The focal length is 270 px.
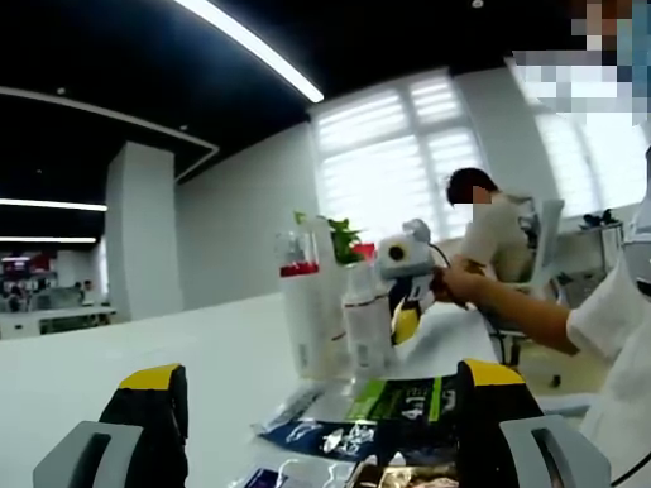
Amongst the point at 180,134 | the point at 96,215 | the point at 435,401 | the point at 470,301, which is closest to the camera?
the point at 435,401

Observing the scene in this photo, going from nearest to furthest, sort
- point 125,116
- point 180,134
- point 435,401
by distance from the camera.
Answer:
point 435,401, point 125,116, point 180,134

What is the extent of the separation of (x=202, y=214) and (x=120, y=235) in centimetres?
144.2

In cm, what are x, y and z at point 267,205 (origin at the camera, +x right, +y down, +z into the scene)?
(-67.6, -45.0, 305.7)

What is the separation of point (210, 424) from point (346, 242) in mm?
973

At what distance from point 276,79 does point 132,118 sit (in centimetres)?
161.0

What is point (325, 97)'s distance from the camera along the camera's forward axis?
2799 mm

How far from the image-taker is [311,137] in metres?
2.869

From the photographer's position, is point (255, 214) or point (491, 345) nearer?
point (491, 345)

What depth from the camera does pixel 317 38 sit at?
1990mm

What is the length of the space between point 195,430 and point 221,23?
2018 millimetres

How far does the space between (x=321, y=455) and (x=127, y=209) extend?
3.012 meters

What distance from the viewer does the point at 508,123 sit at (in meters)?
1.965

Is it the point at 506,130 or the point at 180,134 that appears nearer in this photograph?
the point at 506,130

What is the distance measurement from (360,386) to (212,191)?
12.257ft

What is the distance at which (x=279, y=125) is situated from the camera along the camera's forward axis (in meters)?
3.048

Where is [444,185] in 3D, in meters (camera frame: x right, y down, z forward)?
(1.125, -0.553, 2.318)

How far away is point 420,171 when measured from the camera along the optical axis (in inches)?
95.15

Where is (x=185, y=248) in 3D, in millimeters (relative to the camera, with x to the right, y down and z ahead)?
(-2152, 67, 3726)

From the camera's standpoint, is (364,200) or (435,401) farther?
(364,200)

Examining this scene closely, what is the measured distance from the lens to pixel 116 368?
0.303m

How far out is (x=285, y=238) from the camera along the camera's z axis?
0.299 m

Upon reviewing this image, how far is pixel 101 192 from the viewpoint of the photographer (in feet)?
11.120
